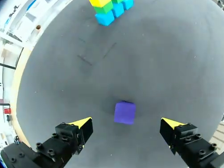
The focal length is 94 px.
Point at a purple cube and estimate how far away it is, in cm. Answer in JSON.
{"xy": [124, 112], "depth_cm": 13.5}
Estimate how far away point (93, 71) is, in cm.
17.9
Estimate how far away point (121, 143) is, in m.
0.157
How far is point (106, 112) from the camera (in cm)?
16.7
